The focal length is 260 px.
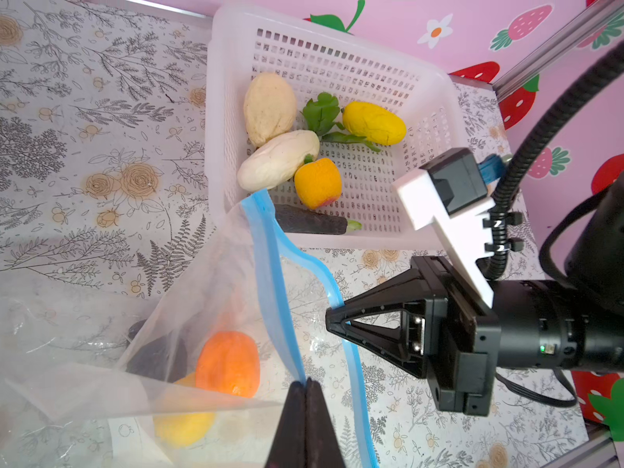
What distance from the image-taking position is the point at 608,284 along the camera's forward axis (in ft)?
0.472

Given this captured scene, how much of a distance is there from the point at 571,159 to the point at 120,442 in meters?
0.871

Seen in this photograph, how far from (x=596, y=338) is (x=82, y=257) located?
44.5 cm

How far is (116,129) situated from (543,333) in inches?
18.10

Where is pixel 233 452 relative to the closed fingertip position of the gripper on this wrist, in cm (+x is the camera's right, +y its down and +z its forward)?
(-8.2, 16.7, 18.1)

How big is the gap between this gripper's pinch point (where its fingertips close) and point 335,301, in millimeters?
119

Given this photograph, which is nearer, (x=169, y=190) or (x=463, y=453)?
(x=169, y=190)

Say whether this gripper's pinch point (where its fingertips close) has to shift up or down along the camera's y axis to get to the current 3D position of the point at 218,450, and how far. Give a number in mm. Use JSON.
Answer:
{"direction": "down", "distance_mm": 161}

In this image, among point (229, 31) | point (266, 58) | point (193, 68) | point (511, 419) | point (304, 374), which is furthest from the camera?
point (511, 419)

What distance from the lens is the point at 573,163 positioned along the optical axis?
0.571 metres

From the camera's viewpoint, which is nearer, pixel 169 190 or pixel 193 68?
pixel 169 190

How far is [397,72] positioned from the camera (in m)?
0.404

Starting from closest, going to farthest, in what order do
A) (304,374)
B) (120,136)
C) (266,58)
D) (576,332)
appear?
(304,374) → (576,332) → (120,136) → (266,58)

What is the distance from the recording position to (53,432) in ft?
0.788

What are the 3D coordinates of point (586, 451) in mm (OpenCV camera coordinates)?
(514, 379, 485)

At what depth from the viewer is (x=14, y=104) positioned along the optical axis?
11.64 inches

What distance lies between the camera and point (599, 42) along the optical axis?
537mm

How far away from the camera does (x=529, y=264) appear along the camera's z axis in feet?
1.808

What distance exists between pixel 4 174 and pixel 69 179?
5.7cm

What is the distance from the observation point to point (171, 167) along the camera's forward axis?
1.115 feet

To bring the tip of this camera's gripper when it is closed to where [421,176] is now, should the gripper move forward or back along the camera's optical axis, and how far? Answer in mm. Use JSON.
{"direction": "forward", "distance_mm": 72}

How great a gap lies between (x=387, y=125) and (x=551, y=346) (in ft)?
1.134

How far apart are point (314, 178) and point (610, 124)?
0.605m

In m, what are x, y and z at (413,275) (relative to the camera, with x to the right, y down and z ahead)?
(0.078, 0.031, 0.204)

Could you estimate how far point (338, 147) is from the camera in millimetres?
440

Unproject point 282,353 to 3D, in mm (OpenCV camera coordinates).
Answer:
(-11, 44, 99)

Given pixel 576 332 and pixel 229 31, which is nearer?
pixel 576 332
